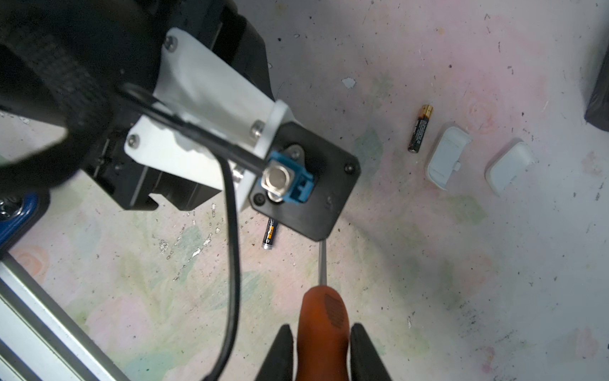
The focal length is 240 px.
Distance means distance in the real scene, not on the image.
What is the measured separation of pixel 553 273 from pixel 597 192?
103 mm

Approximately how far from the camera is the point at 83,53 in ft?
0.27

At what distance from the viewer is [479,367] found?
0.24 metres

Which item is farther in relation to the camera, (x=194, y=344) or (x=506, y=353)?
(x=506, y=353)

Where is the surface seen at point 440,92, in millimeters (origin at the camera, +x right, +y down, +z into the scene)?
(137, -92, 237)

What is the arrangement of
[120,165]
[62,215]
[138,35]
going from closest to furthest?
[138,35] → [120,165] → [62,215]

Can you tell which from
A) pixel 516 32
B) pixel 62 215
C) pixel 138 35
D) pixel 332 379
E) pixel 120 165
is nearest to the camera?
pixel 332 379

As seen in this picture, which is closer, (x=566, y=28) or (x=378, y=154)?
(x=378, y=154)

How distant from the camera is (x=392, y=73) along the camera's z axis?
232 millimetres

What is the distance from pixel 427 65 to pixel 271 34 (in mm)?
152

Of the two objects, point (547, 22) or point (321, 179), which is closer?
point (321, 179)

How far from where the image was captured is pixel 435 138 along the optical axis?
237 mm

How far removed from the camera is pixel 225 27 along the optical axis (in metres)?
0.12

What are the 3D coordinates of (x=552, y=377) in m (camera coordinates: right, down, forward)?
(0.289, 0.204, 0.254)

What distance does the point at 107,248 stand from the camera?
20.9 cm

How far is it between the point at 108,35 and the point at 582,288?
45.2cm

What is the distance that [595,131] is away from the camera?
256mm

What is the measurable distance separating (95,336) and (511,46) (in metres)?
0.47

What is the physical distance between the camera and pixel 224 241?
21.8 cm

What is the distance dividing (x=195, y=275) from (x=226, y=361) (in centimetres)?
17.5

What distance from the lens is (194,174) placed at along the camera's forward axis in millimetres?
99

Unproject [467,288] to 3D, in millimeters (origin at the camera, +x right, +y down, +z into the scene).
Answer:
(173, 97, 242)

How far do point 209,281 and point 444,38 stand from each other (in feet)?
1.03
